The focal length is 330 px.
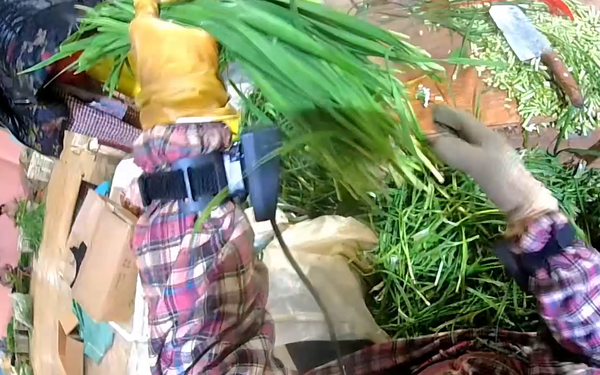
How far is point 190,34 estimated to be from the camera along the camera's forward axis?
209 millimetres

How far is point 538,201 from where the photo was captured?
24.5 centimetres

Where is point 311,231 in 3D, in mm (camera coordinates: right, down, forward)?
(22, 81, 599)

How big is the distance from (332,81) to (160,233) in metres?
0.176

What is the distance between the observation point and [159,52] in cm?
20.0

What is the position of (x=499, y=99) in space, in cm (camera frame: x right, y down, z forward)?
(35.3, -16.6, 49.1)

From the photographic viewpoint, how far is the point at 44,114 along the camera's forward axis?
25.89 inches

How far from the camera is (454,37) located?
0.578 meters

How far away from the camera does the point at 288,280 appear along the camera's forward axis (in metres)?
0.490

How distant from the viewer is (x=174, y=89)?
0.640 ft

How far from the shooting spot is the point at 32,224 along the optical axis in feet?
12.301

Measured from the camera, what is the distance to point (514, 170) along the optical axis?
0.258 metres

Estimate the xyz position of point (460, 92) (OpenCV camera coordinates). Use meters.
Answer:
(0.299, -0.185, 0.545)

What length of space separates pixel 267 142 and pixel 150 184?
89mm
